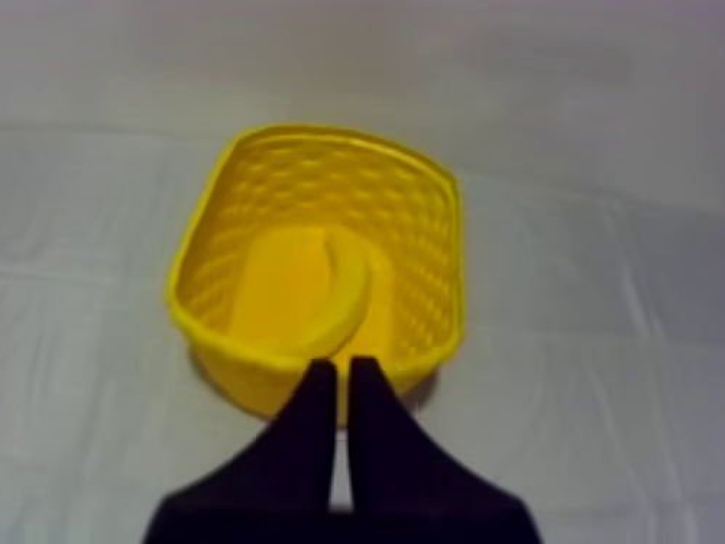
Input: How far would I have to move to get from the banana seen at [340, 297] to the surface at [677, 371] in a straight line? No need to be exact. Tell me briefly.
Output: Best guess: 317 mm.
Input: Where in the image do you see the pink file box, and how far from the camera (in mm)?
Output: There isn't a pink file box in this view.
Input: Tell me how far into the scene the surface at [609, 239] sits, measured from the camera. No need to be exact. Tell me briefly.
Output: Approximately 552 mm.
